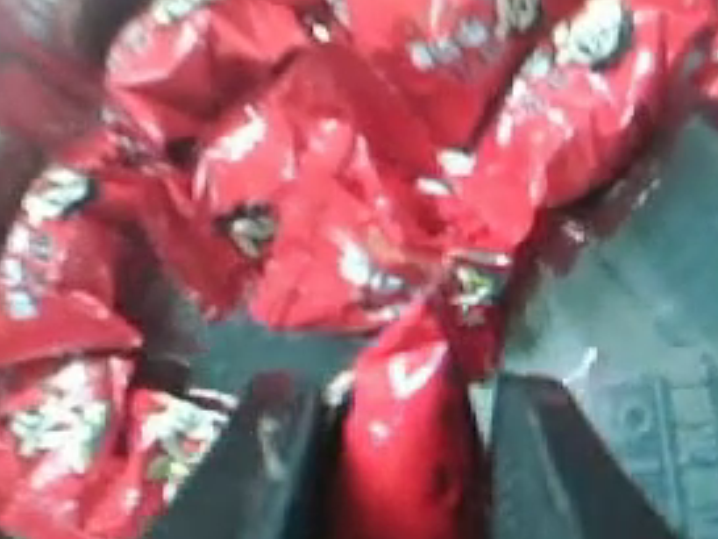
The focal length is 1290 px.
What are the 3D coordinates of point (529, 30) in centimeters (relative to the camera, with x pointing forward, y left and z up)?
(17.7, -2.4, 3.3)

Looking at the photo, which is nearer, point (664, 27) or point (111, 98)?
point (664, 27)

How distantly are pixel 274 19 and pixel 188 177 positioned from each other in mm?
26

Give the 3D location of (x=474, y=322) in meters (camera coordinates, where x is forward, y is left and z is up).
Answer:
(0.180, -0.016, -0.007)

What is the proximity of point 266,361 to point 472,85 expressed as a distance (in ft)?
0.178

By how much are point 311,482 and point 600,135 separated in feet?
0.287

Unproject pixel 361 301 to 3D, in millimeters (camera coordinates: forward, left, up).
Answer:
(180, 0, -4)

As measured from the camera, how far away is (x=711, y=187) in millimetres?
183

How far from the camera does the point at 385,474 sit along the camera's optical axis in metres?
0.100

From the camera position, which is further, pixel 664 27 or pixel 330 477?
pixel 664 27

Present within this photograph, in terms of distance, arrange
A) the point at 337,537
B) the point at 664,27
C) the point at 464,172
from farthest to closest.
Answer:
1. the point at 464,172
2. the point at 664,27
3. the point at 337,537

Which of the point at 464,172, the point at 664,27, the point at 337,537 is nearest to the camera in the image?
the point at 337,537

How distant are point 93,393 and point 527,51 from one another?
80mm

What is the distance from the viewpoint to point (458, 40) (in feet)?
0.573

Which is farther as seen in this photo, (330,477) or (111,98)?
(111,98)

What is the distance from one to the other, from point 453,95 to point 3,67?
0.234 ft

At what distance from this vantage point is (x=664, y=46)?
6.66 inches

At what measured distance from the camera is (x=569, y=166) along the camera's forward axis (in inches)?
6.72

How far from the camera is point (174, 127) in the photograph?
18.6 cm

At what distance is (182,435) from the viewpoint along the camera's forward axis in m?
0.185

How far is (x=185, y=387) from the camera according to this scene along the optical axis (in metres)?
0.205

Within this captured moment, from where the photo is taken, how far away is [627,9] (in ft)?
0.565
